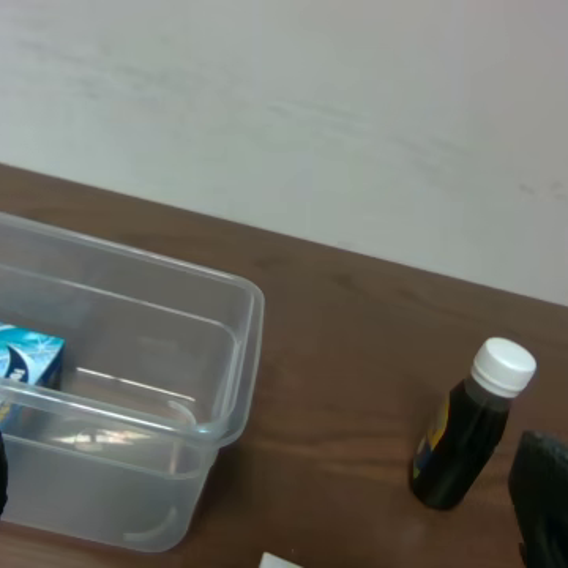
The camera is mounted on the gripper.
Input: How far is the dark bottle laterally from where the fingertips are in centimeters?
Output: 11.6 cm right
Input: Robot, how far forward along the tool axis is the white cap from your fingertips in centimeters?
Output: 16.3 cm
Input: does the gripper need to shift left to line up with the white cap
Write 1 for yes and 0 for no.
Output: 0
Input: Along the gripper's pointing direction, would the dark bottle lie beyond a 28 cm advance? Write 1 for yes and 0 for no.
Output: 0
